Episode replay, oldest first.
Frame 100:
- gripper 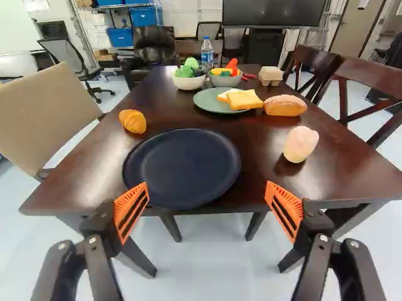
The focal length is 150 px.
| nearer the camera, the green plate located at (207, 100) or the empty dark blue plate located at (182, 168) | empty dark blue plate |
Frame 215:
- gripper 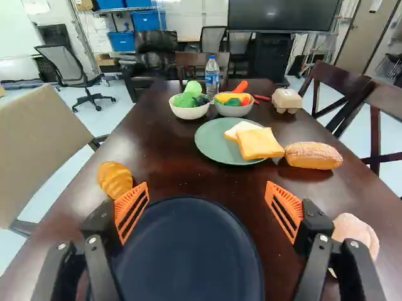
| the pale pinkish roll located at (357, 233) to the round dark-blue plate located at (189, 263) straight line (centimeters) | 26.1 |
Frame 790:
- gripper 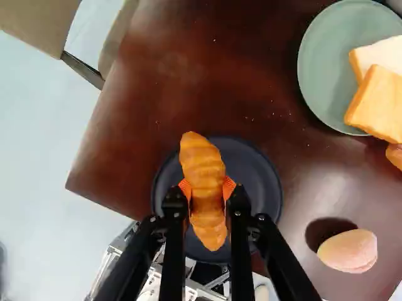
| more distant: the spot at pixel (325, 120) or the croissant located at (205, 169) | spot at pixel (325, 120) |
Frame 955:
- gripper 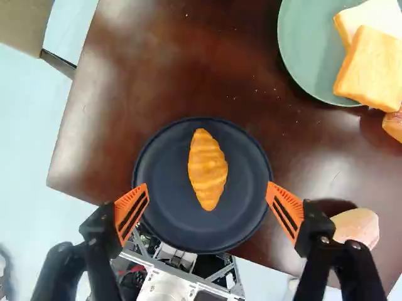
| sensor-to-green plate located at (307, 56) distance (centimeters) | 25.9 |
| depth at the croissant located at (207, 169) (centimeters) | 23.4 |
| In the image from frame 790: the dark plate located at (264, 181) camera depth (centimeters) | 29.4 |
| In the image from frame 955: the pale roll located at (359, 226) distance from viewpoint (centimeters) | 23.9 |
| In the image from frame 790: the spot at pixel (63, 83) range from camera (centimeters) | 96.8 |
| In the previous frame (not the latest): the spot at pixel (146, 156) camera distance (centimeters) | 30.0 |
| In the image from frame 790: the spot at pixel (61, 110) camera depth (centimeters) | 98.6 |
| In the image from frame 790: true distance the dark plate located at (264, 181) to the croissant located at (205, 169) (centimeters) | 18.6 |
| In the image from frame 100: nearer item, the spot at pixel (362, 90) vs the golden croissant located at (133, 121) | golden croissant located at (133, 121) |
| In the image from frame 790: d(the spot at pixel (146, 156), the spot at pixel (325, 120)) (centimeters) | 35.1 |
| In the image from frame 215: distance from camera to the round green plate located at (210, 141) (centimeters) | 48.2 |
